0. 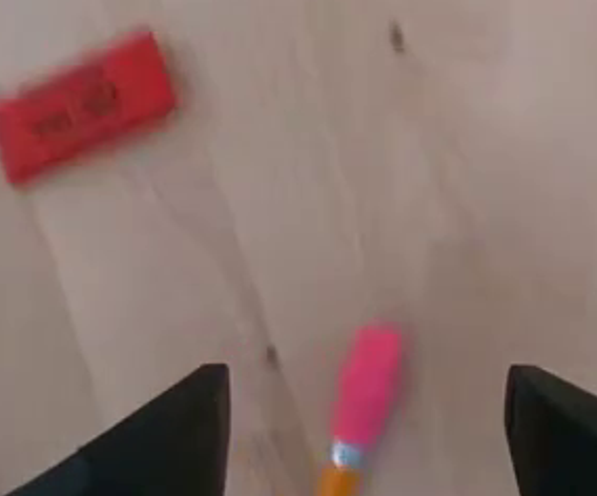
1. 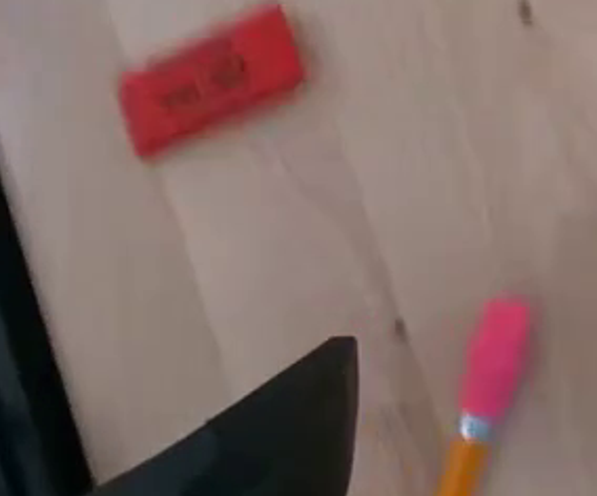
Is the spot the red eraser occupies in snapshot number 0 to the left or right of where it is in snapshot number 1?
left
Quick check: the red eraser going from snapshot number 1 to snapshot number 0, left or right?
left
